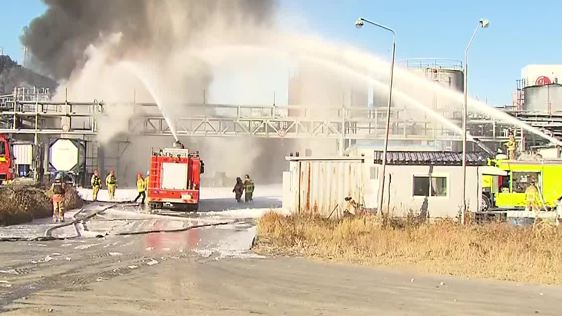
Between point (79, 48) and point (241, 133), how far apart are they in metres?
14.4

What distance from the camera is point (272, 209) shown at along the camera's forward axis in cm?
3034

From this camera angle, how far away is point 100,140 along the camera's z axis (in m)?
49.4

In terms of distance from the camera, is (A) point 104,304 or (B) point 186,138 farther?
(B) point 186,138

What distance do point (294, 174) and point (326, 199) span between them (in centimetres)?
162

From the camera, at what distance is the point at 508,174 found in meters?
29.4

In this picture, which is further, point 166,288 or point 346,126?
point 346,126

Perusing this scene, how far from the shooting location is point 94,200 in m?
34.5

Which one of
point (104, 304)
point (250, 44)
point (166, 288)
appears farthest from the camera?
point (250, 44)

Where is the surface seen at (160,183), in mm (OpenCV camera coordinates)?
(-5555, 1168, 31106)

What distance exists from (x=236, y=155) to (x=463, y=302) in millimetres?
51370

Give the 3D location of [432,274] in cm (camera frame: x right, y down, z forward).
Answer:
(312, 240, 1465)

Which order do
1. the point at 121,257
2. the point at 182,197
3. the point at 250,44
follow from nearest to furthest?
the point at 121,257, the point at 182,197, the point at 250,44

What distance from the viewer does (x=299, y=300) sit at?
1072 cm

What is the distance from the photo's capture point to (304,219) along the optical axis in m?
23.0

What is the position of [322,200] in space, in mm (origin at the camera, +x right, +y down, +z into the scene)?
(1604, 1662, 27405)

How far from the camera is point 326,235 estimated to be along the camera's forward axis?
1967 cm

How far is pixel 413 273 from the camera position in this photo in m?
14.7

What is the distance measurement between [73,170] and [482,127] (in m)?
28.1

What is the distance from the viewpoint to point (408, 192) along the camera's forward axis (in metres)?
26.7

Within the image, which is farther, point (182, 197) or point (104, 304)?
point (182, 197)

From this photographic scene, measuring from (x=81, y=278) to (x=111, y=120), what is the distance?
37.4 m

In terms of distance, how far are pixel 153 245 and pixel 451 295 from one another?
28.5 feet
